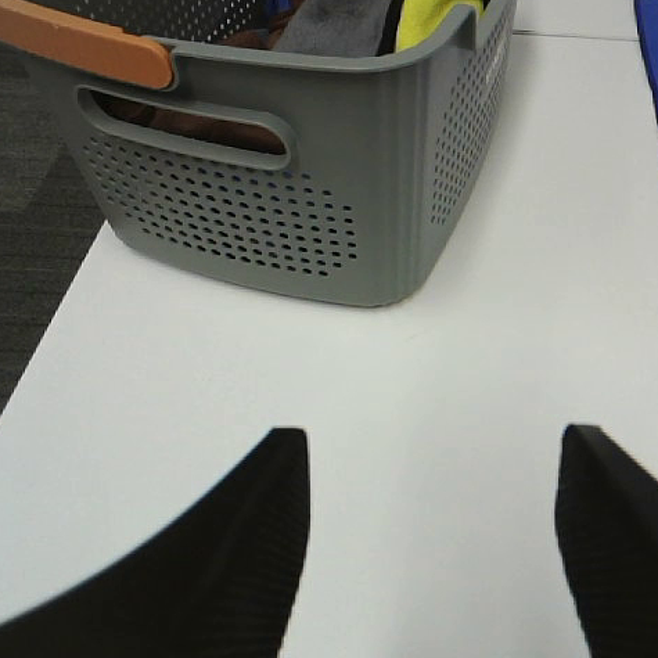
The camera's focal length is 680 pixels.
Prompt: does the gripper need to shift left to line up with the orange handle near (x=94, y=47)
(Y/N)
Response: Y

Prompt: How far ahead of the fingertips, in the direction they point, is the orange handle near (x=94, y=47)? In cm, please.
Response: about 25 cm

